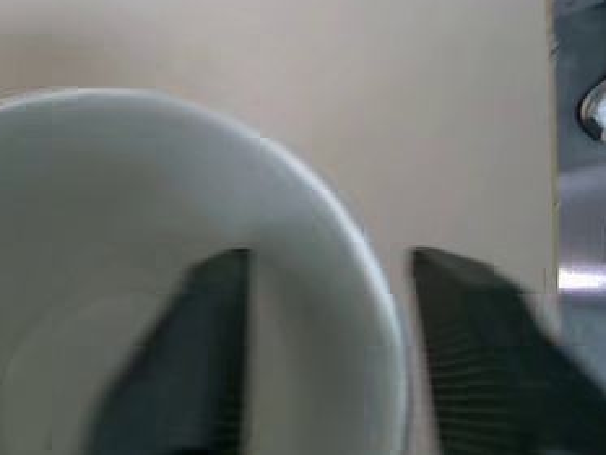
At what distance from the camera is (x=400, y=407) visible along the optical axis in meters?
0.085

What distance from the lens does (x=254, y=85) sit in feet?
0.585

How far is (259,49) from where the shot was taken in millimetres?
181

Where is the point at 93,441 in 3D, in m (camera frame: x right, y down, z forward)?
(-0.020, 0.021, 0.061)

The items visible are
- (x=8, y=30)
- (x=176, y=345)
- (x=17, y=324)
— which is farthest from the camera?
(x=8, y=30)

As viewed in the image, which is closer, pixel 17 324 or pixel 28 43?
pixel 17 324

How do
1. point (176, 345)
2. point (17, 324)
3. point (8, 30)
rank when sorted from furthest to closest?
point (8, 30) > point (17, 324) > point (176, 345)

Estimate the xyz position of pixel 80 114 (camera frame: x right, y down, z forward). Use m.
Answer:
(-0.030, -0.015, 0.083)

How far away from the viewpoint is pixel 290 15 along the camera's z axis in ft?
0.604

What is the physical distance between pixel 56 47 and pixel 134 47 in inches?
0.83

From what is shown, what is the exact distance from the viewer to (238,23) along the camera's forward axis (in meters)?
0.181

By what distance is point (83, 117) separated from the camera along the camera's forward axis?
8.4 centimetres

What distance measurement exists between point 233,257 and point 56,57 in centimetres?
11.7

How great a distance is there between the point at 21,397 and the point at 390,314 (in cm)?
7.5

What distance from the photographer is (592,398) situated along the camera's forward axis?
66mm

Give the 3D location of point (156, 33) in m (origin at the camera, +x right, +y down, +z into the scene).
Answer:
(-0.041, -0.054, 0.176)

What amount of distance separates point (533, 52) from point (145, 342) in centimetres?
16.7

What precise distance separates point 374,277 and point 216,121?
0.031 m

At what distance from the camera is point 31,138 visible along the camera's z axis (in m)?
0.083

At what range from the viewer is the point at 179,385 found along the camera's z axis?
6.4 cm

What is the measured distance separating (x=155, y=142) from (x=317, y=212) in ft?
0.082

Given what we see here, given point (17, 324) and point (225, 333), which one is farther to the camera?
point (17, 324)
